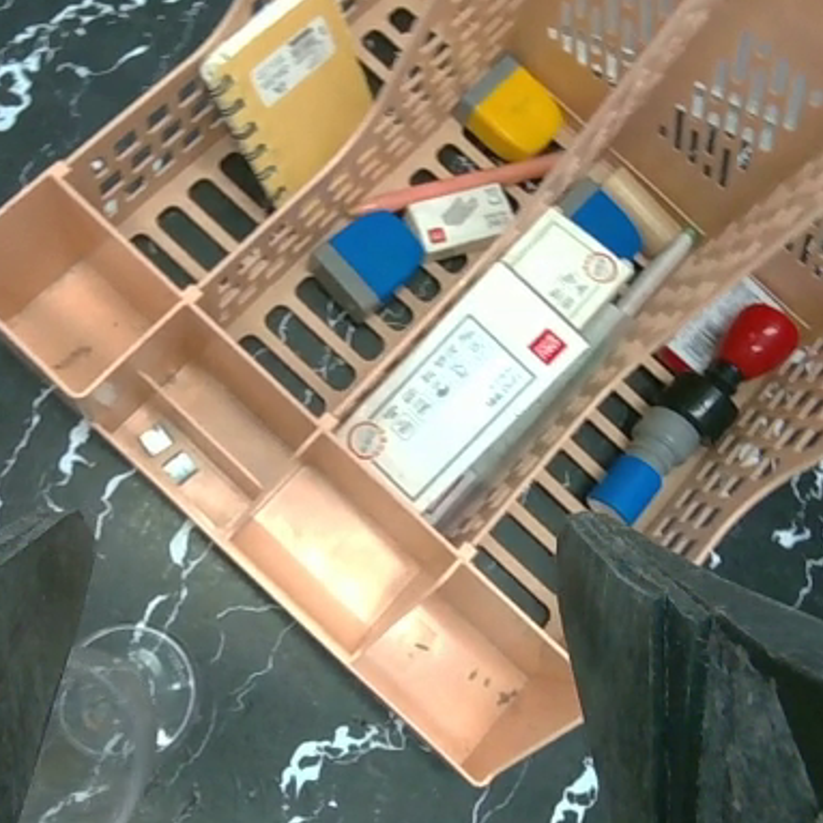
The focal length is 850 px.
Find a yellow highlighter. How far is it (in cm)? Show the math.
Location: (510, 110)
Edges: (486, 143), (541, 83)
Size in the image = √((541 - 486)² + (143 - 83)²) = 81 px
Physical size ≈ 4.6 cm
Depth = focal length × physical size / size in the image = 850 × 4.6 / 81 = 48.3 cm
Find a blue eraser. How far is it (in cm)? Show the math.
Location: (370, 256)
Edges: (329, 293), (407, 229)
Size in the image = √((407 - 329)² + (293 - 229)²) = 101 px
Physical size ≈ 5.5 cm
Depth = focal length × physical size / size in the image = 850 × 5.5 / 101 = 46.3 cm
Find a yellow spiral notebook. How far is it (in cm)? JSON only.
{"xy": [289, 89], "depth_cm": 41.3}
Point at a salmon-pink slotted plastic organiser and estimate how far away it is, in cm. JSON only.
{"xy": [800, 84], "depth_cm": 37.5}
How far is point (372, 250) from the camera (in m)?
0.444
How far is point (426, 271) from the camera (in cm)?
47.0
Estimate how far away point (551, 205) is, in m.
0.424
